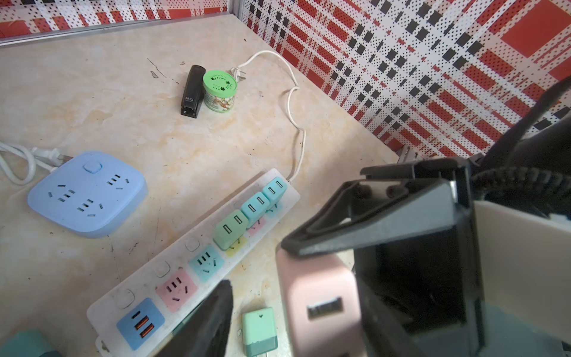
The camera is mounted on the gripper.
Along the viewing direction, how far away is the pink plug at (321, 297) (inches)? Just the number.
2.6
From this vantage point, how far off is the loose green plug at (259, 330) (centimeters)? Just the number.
25.8
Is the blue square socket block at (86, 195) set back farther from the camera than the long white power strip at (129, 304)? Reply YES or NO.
YES.
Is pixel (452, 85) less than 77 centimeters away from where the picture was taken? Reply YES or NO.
YES.
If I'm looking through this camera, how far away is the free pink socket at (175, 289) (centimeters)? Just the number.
24.7
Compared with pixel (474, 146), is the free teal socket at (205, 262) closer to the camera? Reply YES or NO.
YES.
